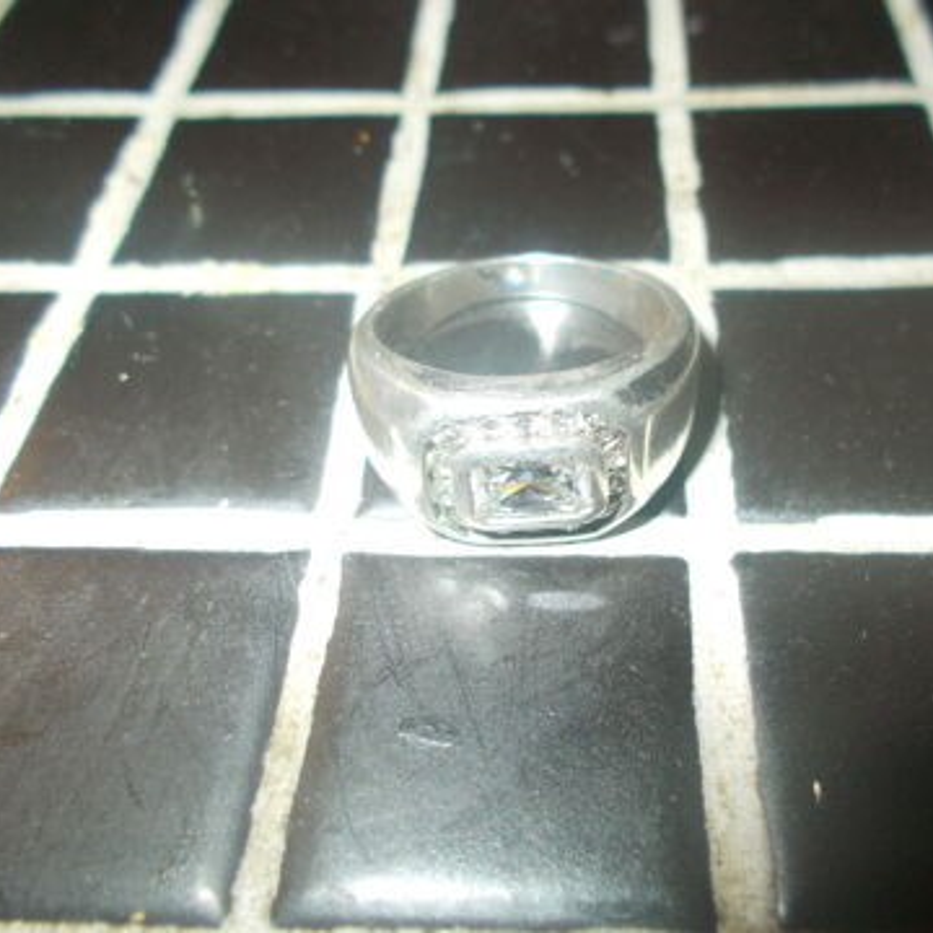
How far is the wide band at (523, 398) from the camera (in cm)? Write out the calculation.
Edge pixels: (349, 385), (699, 385)
Actual size ~ 2.3 cm
Size in the image = 699 - 349 = 350 px
Focal length ~ 930 px
Distance = focal length * actual size / size in the image = 930 * 2.3 / 350 = 6.1 cm
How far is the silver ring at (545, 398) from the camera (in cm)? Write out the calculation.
Edge pixels: (350, 392), (699, 392)
Actual size ~ 2.3 cm
Size in the image = 699 - 350 = 349 px
Distance = focal length * actual size / size in the image = 930 * 2.3 / 349 = 6.1 cm
